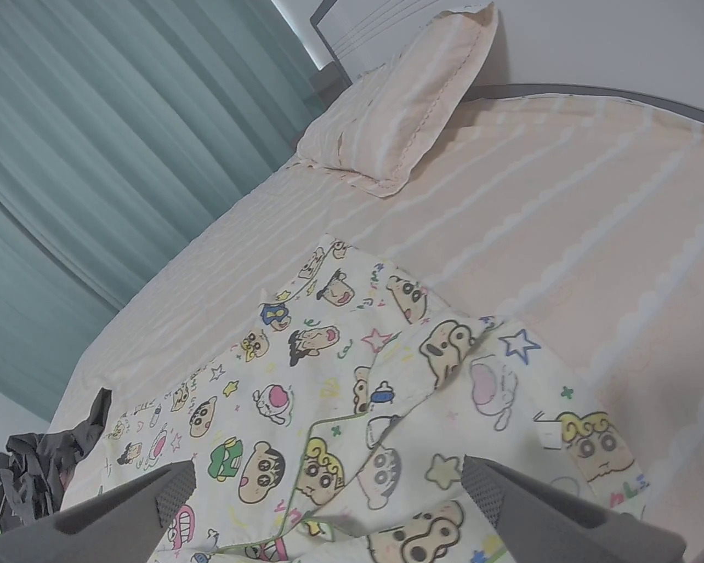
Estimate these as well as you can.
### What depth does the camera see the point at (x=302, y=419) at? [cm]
~22.2 cm

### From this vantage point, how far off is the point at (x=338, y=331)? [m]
~0.282 m

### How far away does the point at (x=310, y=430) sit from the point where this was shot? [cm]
~19.2 cm

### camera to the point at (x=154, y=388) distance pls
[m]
~0.409 m

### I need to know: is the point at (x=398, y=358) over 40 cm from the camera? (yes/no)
No

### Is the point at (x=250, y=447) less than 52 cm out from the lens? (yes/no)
Yes

